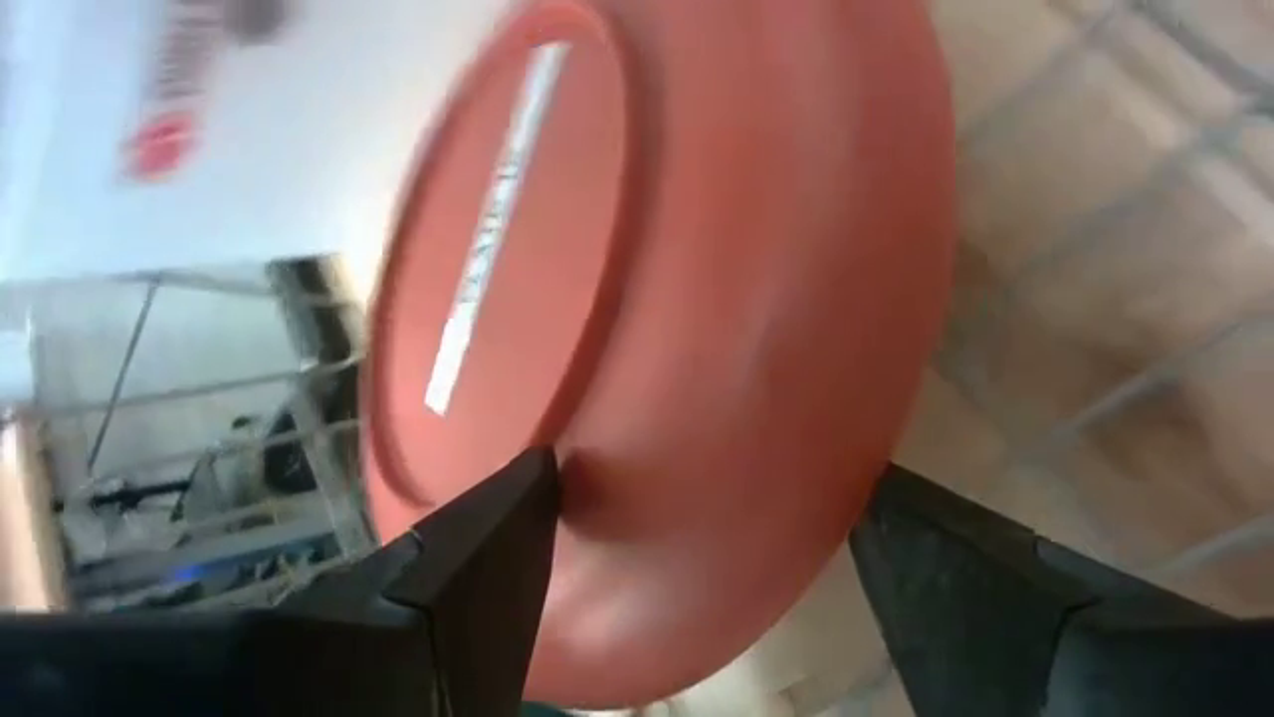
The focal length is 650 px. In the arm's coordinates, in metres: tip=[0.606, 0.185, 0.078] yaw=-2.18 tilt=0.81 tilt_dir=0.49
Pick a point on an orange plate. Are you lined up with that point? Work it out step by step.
Orange plate: pixel (677, 317)
Spot straight below the gripper: (702, 477)
Error right in the image ≈ 0.005 m, ignoring height (the point only appears left of the landing spot because of the viewpoint)
Error up in the image ≈ 0.026 m
Image right, in the arm's axes = (cos(yaw), sin(yaw)) = (cos(-2.18), sin(-2.18)) = (-0.572, -0.820)
Image up, in the arm's axes = (-sin(yaw), cos(yaw)) = (0.820, -0.572)
Move = error right × image right + error up × image up = 0.005 × (-0.572, -0.820) + 0.026 × (0.820, -0.572) = (0.018, -0.019) m
Target = tip + move = (0.606, 0.185) + (0.018, -0.019) = (0.624, 0.166) m
Length of the move = √(0.018² + (-0.019)²) = 0.026 m
Lined up (within 0.02 m)? 0.026 ≥ 0.02, so no
